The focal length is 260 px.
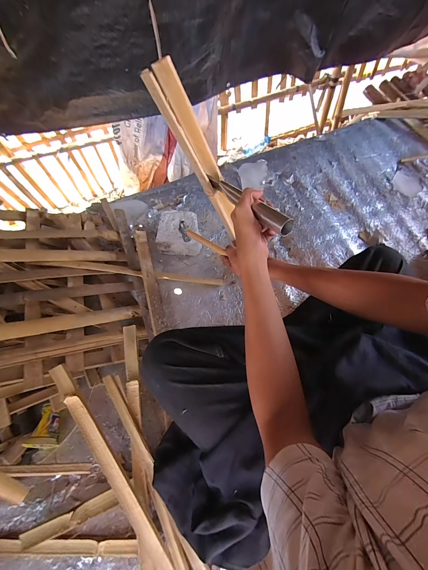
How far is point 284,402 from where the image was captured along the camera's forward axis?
34.8 centimetres

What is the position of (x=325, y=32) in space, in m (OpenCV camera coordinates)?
(0.465, -1.055, 1.074)

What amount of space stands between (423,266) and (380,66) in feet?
4.885

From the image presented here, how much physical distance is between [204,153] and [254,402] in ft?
1.487

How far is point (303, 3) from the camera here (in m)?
0.973

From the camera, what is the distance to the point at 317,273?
477 millimetres

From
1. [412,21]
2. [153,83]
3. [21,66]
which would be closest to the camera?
[153,83]

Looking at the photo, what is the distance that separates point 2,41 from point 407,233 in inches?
54.26

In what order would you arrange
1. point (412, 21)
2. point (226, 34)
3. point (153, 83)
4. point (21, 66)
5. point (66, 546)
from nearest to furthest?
point (153, 83) → point (66, 546) → point (21, 66) → point (226, 34) → point (412, 21)

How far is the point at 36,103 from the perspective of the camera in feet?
3.192

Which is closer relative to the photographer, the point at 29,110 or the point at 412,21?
the point at 29,110

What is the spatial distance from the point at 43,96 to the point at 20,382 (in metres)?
1.024

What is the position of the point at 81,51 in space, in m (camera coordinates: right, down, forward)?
(-0.456, -0.803, 0.888)

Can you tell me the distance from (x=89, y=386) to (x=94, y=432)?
14.1 cm

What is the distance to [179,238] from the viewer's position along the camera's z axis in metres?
0.745

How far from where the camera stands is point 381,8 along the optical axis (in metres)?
1.054

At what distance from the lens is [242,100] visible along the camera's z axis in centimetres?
134.3

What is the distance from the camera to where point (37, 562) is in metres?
0.505

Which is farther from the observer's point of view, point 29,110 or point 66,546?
point 29,110

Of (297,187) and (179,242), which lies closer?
(179,242)

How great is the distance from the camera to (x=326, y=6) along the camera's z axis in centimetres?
99.2

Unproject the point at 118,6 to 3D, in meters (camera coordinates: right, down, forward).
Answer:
(-0.292, -0.854, 0.791)

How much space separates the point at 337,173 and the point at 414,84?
0.629 m
